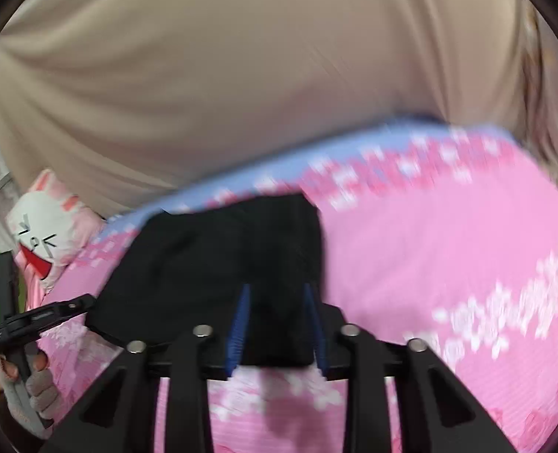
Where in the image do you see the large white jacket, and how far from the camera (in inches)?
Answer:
not in frame
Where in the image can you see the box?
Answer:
not found
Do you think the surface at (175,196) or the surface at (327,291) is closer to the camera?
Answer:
the surface at (327,291)
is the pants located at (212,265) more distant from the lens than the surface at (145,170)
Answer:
no
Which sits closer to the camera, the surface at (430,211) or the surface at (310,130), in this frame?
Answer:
the surface at (430,211)
